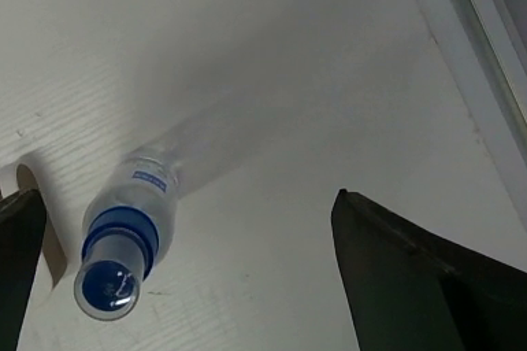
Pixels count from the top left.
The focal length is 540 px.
Input: How far left or right should I steer the arm to line up with the blue-capped bottle? Report lengths in inches.
Output: Left 0.7 inches.
Input: If I'm looking through this camera, how far away is the blue-capped bottle? Report lengths in inches.
Output: 6.4 inches.
